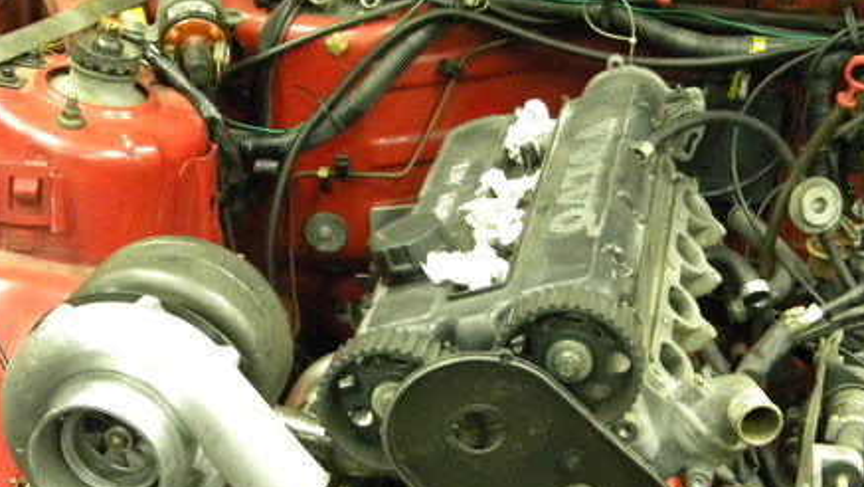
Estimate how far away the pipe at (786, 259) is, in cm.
164.0
